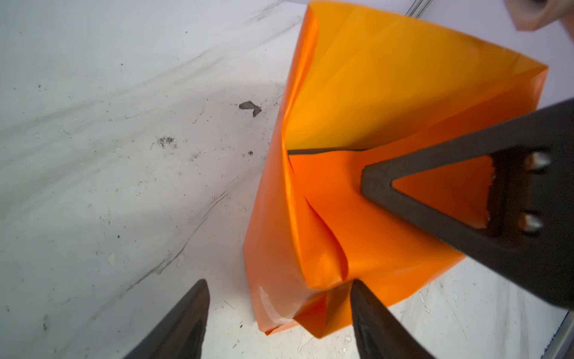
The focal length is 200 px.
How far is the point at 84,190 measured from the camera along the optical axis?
0.19 meters

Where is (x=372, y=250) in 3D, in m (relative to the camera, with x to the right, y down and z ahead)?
(0.042, 0.032, 0.094)

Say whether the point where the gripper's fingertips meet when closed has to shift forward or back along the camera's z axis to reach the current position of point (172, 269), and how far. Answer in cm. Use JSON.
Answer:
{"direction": "forward", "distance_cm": 9.3}

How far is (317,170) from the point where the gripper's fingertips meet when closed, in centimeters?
6.5

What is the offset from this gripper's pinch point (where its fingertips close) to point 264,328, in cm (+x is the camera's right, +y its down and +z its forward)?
(-1.3, 6.6, 7.3)

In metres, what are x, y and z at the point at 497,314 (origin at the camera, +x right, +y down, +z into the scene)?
(0.294, 0.175, 0.274)

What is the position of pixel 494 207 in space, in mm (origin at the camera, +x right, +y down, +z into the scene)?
(100, 13, 95)

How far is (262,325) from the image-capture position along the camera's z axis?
0.555 feet

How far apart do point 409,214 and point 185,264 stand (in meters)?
0.19

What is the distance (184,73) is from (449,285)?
0.45 m

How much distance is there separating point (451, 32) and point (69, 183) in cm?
30.8

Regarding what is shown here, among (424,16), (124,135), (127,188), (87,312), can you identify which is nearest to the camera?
(87,312)

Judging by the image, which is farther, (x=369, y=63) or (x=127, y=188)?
(x=127, y=188)

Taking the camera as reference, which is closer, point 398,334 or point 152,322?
point 398,334

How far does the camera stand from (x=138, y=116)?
0.785 ft

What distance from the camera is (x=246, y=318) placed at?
0.19 m

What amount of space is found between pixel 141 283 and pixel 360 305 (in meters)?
0.18

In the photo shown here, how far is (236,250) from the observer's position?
21.0 cm

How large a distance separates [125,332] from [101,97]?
0.23 meters

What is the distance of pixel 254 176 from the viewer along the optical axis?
0.25 metres

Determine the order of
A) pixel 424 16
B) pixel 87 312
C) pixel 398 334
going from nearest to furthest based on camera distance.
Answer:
1. pixel 398 334
2. pixel 87 312
3. pixel 424 16

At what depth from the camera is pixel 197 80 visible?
11.34 inches

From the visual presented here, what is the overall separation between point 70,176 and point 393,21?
281 mm

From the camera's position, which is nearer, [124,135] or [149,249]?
[149,249]

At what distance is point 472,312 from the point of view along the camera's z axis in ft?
0.87

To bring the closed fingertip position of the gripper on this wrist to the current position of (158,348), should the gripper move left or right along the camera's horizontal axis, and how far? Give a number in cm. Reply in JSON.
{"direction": "left", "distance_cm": 3.6}

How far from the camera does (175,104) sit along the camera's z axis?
0.856ft
